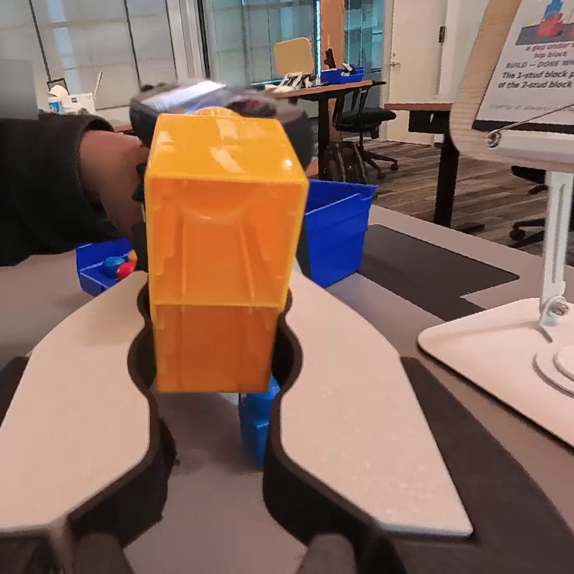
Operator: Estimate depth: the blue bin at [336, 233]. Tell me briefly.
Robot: Maybe 511 mm.
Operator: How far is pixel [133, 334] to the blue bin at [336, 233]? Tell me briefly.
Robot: Roughly 430 mm in a straight line.
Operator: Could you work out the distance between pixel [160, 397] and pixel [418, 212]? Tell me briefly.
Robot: Roughly 3130 mm in a straight line.
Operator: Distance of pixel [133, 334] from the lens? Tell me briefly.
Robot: Looks like 94 mm.
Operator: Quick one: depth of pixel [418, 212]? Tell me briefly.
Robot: The depth is 3277 mm.
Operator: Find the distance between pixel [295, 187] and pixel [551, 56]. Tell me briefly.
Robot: They're about 346 mm apart.
